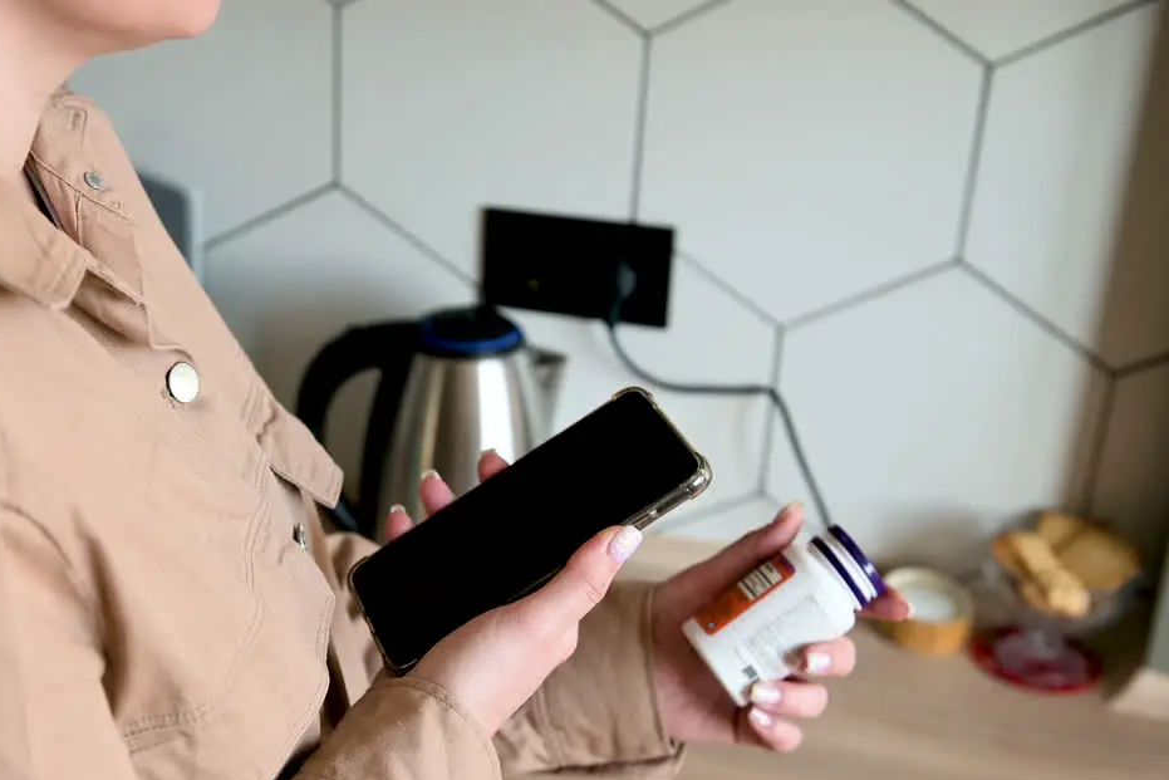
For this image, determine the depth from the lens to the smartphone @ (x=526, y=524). Roughly 1.04 metres.
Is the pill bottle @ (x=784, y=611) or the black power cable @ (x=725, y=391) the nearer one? The pill bottle is in front.
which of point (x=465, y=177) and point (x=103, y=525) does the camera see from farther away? Point (x=465, y=177) is further.
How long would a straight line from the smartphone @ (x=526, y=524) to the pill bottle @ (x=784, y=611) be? Close to 0.14 metres.
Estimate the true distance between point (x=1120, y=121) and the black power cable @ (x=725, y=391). I'd say 0.28 metres.
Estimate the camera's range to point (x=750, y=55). About 1.27 metres from the camera.
